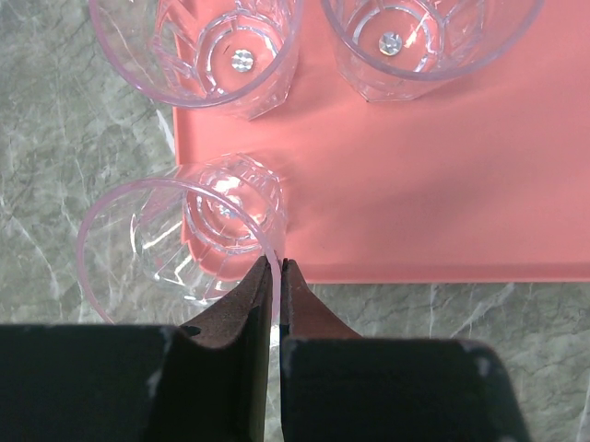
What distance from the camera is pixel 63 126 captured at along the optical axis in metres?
0.24

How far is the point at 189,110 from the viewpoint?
23.0 cm

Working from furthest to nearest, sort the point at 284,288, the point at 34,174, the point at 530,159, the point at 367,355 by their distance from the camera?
the point at 34,174 → the point at 530,159 → the point at 284,288 → the point at 367,355

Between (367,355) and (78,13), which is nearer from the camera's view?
(367,355)

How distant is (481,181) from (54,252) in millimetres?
289

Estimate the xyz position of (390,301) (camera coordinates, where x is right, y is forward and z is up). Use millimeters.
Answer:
(63, 236, -51)

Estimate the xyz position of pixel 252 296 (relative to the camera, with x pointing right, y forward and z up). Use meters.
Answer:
(-0.012, 0.100, -0.020)

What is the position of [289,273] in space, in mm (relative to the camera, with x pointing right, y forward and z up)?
(-2, 121, -17)

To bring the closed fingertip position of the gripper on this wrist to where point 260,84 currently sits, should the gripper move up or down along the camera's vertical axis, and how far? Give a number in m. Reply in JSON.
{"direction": "up", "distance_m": 0.071}

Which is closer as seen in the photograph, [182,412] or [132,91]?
[182,412]

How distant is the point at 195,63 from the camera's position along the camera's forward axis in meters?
0.23

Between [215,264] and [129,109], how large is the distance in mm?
117

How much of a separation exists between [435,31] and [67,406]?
9.65 inches

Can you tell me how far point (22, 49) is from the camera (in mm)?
236

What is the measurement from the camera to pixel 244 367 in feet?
0.21

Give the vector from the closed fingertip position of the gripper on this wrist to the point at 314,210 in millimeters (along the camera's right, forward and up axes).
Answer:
(19, 81, 26)

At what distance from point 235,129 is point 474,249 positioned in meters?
0.17

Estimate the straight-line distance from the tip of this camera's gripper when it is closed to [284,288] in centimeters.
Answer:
4.1

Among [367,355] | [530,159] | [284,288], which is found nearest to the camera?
[367,355]

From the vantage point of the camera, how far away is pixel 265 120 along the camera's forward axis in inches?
8.91

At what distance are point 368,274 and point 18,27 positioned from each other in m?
0.28

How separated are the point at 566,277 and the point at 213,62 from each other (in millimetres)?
257

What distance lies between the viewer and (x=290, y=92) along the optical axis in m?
0.22

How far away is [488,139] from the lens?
216mm

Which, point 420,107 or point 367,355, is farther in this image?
point 420,107

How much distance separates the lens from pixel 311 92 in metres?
0.22

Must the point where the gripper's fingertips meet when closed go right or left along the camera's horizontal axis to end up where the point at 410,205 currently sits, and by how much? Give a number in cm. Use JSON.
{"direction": "right", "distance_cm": 7.9}
